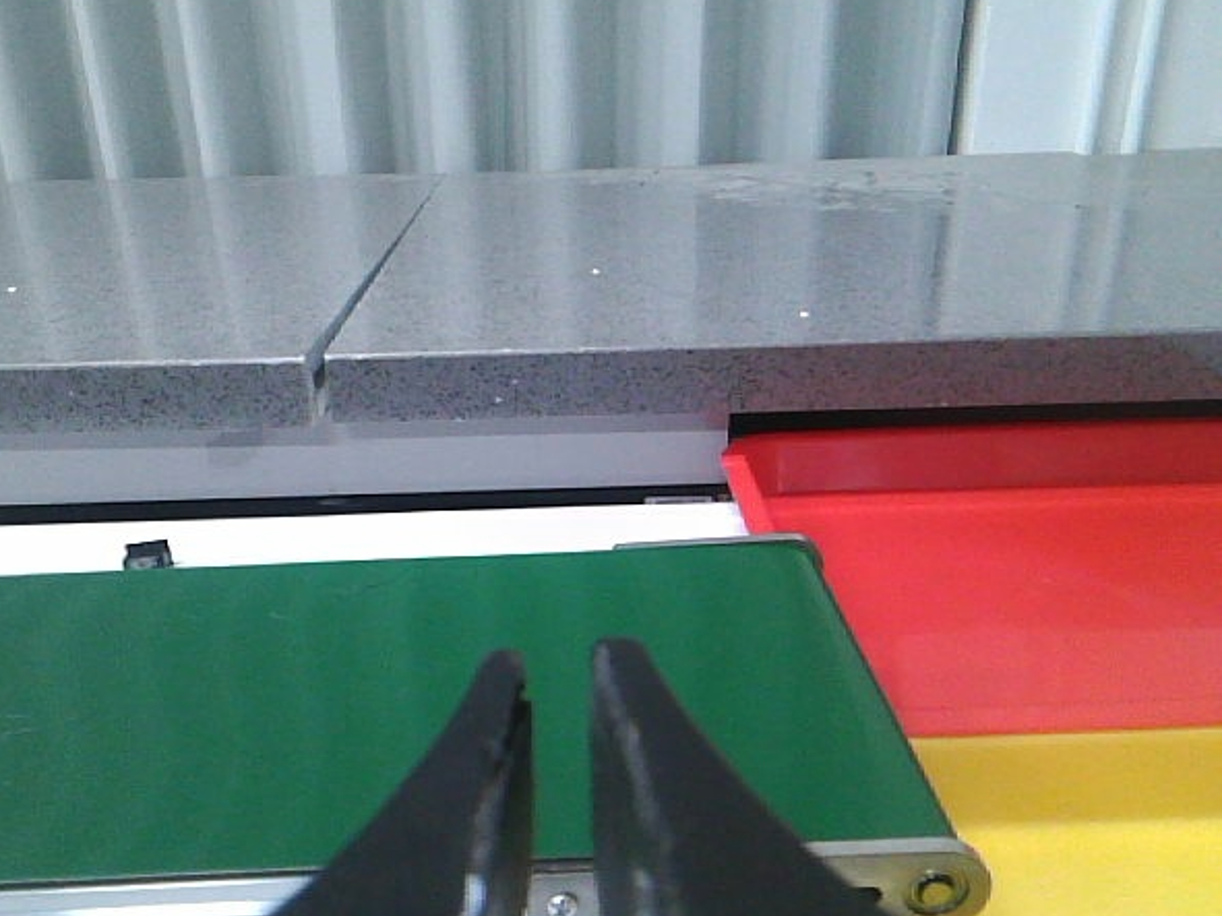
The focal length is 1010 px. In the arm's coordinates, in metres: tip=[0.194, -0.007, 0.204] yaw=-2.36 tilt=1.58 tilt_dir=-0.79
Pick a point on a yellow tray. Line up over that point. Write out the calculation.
Yellow tray: pixel (1094, 830)
Where the gripper would land: (573, 722)
Error right in the image ≈ 0.151 m
Error up in the image ≈ 0.167 m, ignoring height (the point only appears below the landing spot because of the viewpoint)
Image right, in the arm's axes = (cos(yaw), sin(yaw)) = (cos(-2.36), sin(-2.36)) = (-0.710, -0.704)
Image up, in the arm's axes = (-sin(yaw), cos(yaw)) = (0.704, -0.710)
Move = error right * image right + error up * image up = 0.151 * (-0.710, -0.704) + 0.167 * (0.704, -0.710) = (0.010, -0.225) m
Goal = tip + move = (0.194, -0.007) + (0.010, -0.225) = (0.204, -0.232) m
Distance to move = sqrt(0.010^2 + (-0.225)^2) = 0.225 m
Already lined up (within 0.02 m)? 0.225 >= 0.02, so no
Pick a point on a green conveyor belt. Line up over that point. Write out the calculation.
Green conveyor belt: pixel (102, 726)
Where the gripper would land: (573, 722)
Error right in the image ≈ -0.148 m
Error up in the image ≈ 0.155 m
Image right, in the arm's axes = (cos(yaw), sin(yaw)) = (cos(-2.36), sin(-2.36)) = (-0.710, -0.704)
Image up, in the arm's axes = (-sin(yaw), cos(yaw)) = (0.704, -0.710)
Move = error right * image right + error up * image up = -0.148 * (-0.710, -0.704) + 0.155 * (0.704, -0.710) = (0.214, -0.006) m
Goal = tip + move = (0.194, -0.007) + (0.214, -0.006) = (0.408, -0.013) m
Distance to move = sqrt(0.214^2 + (-0.006)^2) = 0.214 m
Already lined up (within 0.02 m)? 0.214 >= 0.02, so no
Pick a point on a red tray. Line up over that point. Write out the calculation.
Red tray: pixel (1026, 571)
Where the gripper would land: (573, 722)
Error right in the image ≈ 0.197 m
Error up in the image ≈ 0.327 m
Image right, in the arm's axes = (cos(yaw), sin(yaw)) = (cos(-2.36), sin(-2.36)) = (-0.710, -0.704)
Image up, in the arm's axes = (-sin(yaw), cos(yaw)) = (0.704, -0.710)
Move = error right * image right + error up * image up = 0.197 * (-0.710, -0.704) + 0.327 * (0.704, -0.710) = (0.090, -0.371) m
Goal = tip + move = (0.194, -0.007) + (0.090, -0.371) = (0.284, -0.378) m
Distance to move = sqrt(0.090^2 + (-0.371)^2) = 0.382 m
Already lined up (within 0.02 m)? 0.382 >= 0.02, so no
